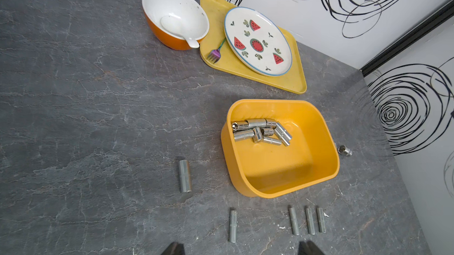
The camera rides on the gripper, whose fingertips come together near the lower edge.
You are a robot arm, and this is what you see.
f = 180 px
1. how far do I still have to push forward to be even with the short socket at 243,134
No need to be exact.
Around 26 cm to go.
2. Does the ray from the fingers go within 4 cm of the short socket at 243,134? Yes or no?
no
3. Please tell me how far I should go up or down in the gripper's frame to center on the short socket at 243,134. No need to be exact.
You'd move 5 cm down.
